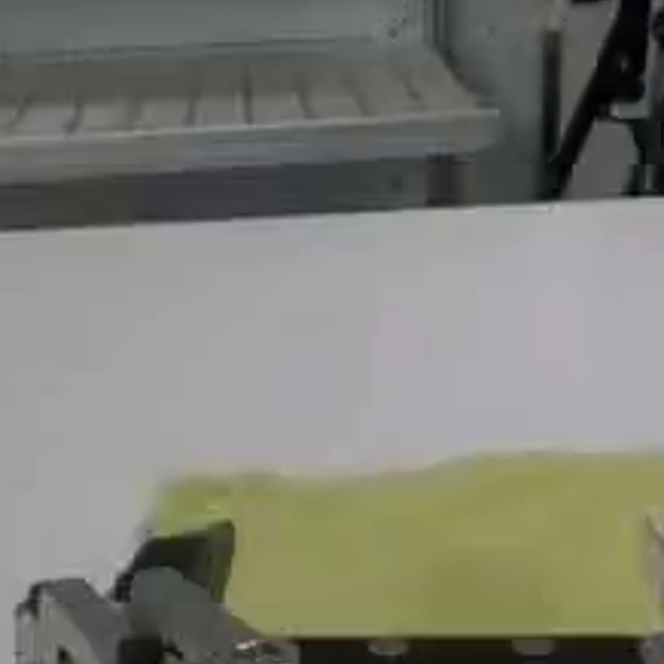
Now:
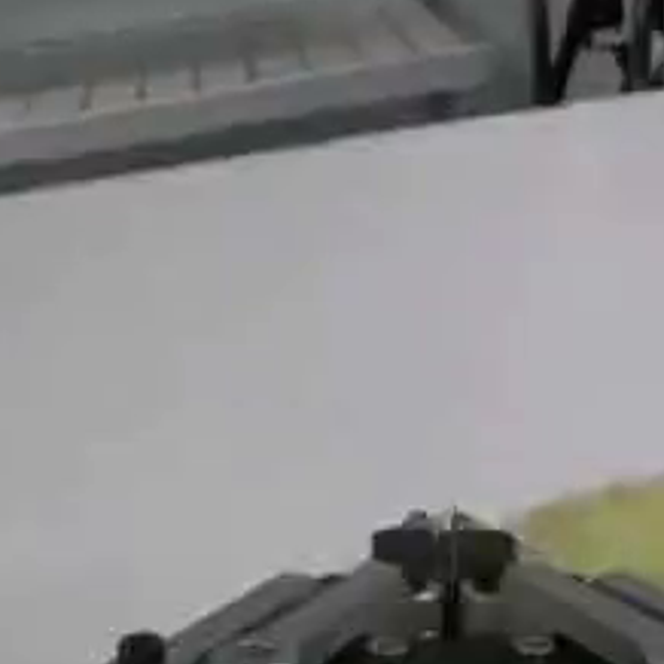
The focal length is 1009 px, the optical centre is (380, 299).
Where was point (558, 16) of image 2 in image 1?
[574, 86]
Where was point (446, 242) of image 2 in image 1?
[394, 359]
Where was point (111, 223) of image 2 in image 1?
[37, 286]
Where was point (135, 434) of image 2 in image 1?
out of view
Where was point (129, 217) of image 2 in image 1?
[59, 280]
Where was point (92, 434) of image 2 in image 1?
out of view
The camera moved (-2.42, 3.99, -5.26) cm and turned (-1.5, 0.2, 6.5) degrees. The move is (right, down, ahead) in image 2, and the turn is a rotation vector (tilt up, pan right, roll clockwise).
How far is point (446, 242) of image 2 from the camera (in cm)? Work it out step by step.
In image 1: (394, 359)
Lens distortion: small
With the camera's turn undone = (394, 359) rotated by (1.5, -0.2, -6.5) degrees = (396, 331)
Shift in y = 331 − 242 = 89 px
Pixels from centre = 331 − 299 = 32 px
Depth = (focal length × move down − pixels from centre × move ahead) / shift = (1009 × 3.99 − 32 × (-5.26)) / 89 = (4025.91 − (-168.32)) / 89 = 4194.23 / 89 = 47.1 cm
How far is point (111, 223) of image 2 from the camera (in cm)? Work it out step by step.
In image 1: (37, 286)
Lens distortion: small
With the camera's turn undone = (37, 286) rotated by (1.5, -0.2, -6.5) degrees = (32, 299)
Shift in x = 32 − 111 = -79 px
Pixels from centre = 32 − 380 = -348 px
Depth = (focal length × move right − pixels from centre × move ahead) / shift = (1009 × (-2.42) − (-348) × (-5.26)) / (-79) = (-2441.78 − 1830.48) / (-79) = -4272.26 / (-79) = 54.1 cm
